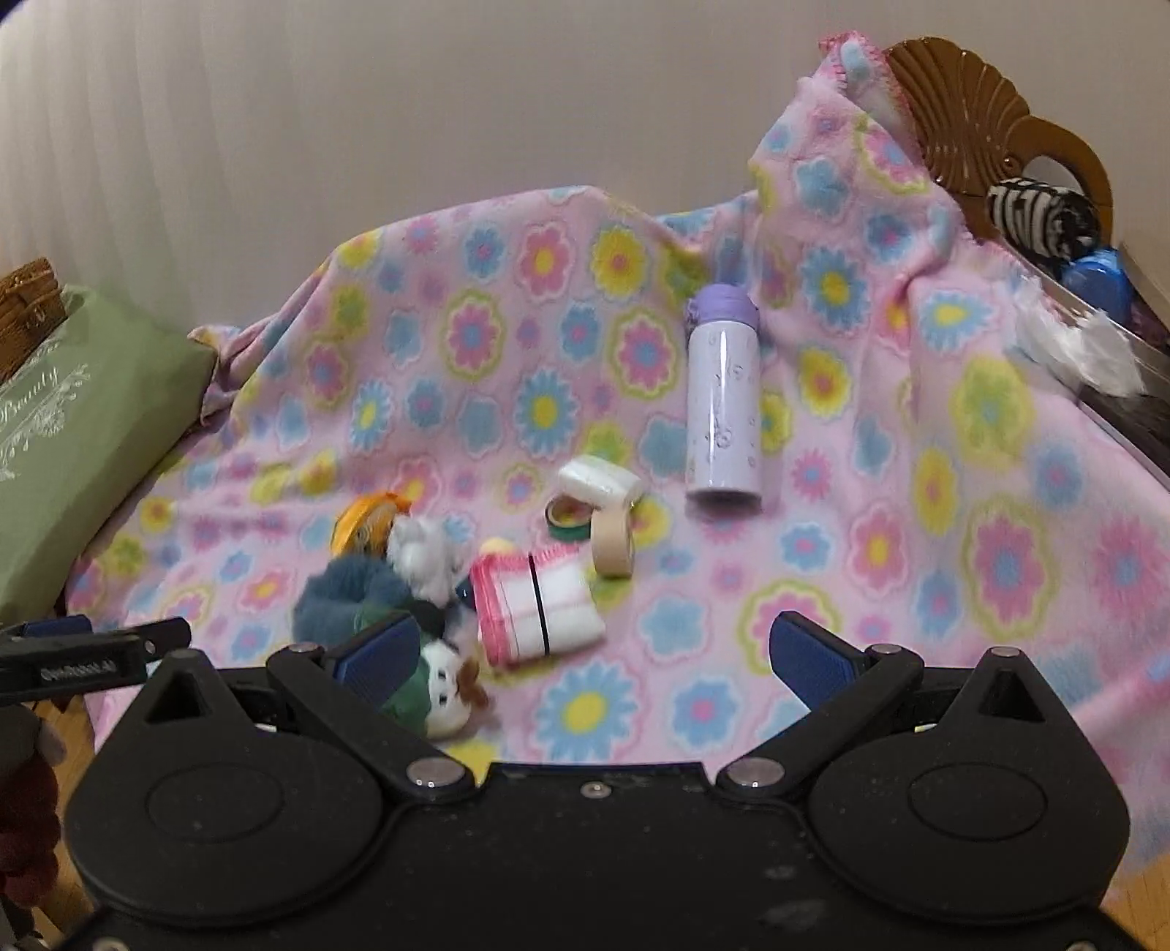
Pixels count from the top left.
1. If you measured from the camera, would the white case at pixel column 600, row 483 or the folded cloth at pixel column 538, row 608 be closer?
The nearer one is the folded cloth.
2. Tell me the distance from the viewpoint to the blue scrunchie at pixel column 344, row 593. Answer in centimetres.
The blue scrunchie at pixel column 344, row 593 sits about 35.2 cm away.
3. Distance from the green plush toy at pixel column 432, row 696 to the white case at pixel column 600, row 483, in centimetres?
That's roughly 21.5 cm.
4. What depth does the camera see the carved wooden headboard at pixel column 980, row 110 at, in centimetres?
Estimated at 34.9 cm.
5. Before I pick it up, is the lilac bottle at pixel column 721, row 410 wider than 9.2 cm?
No
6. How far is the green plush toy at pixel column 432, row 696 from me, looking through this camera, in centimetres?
Maybe 26.7 cm.
